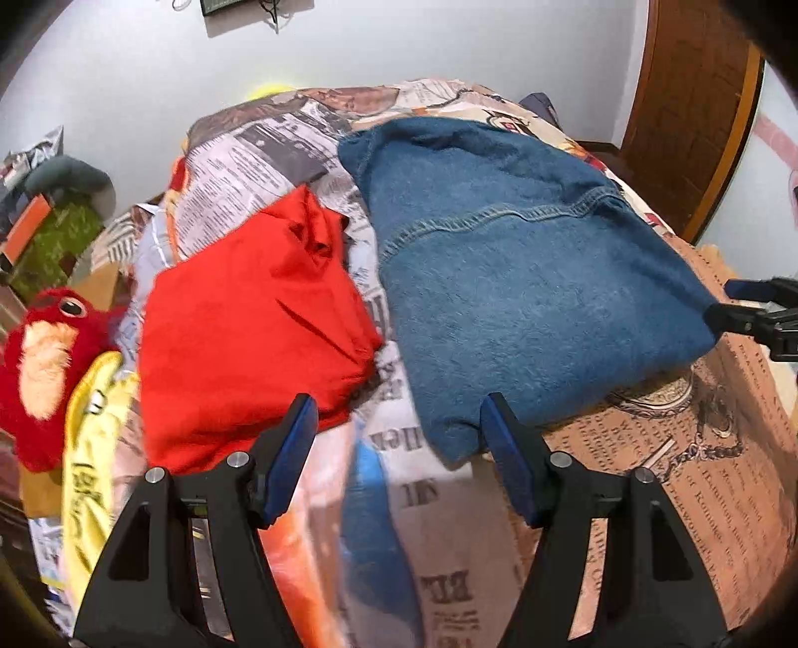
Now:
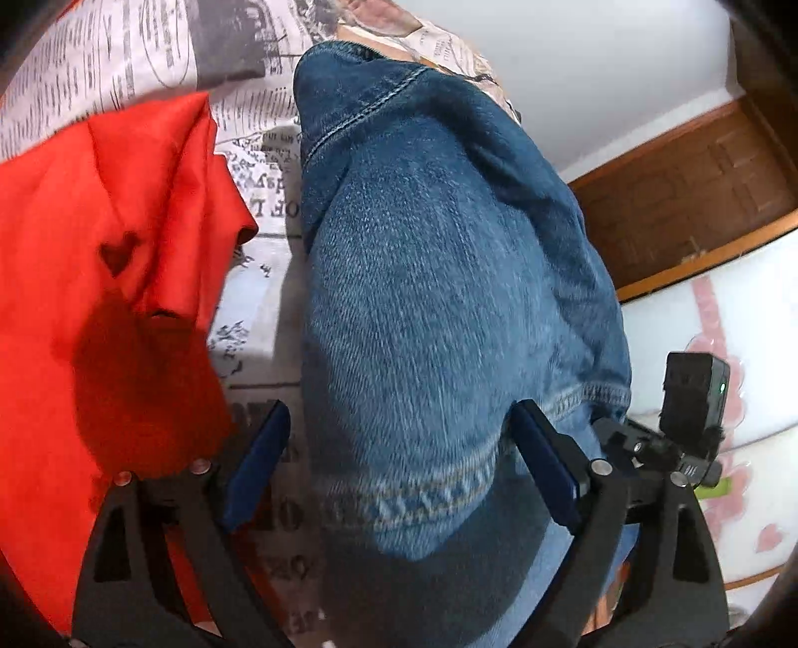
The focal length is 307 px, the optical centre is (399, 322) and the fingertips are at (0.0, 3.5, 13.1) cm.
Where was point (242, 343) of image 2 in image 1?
[367, 276]
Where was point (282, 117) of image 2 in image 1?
[351, 187]
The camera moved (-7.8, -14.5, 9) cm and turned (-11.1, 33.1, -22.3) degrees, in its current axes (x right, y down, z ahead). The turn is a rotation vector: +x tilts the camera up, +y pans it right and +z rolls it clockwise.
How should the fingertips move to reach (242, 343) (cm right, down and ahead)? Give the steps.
Match in image 1: (367, 276)
Lens distortion: small
Corrected for the turn = (367, 276) rotated by (11.1, -33.1, 22.3) degrees = (191, 137)
Disparity in y = 137 - 343 = -206 px
Pixels from centre = 137 - 322 = -185 px
Depth = (focal length * move down - pixels from centre * move ahead) / disparity = (307 * (-14.5) - (-185) * 9) / (-206) = (-4451.5 - (-1665)) / (-206) = -2786.5 / (-206) = 13.5 cm
Right of the camera ≈ -7.6 cm
Down from the camera ≈ 1.0 cm
From the fingertips = (right, down, depth) - fingertips = (-7.6, 1.0, 13.5) - (0.0, 3.5, 13.1) = (-7.6, -2.5, 0.4) cm
Between the fingers? no
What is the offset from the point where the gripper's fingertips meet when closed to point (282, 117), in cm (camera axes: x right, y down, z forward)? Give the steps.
Match in image 1: (351, 187)
Lens distortion: too large to triangulate
Depth ≈ 18.0 cm
Right of the camera ≈ -8.8 cm
Down from the camera ≈ -15.4 cm
From the fingertips = (right, down, depth) - fingertips = (-8.8, -15.4, 18.0) - (0.0, 3.5, 13.1) = (-8.8, -18.9, 4.9) cm
Between the fingers? no
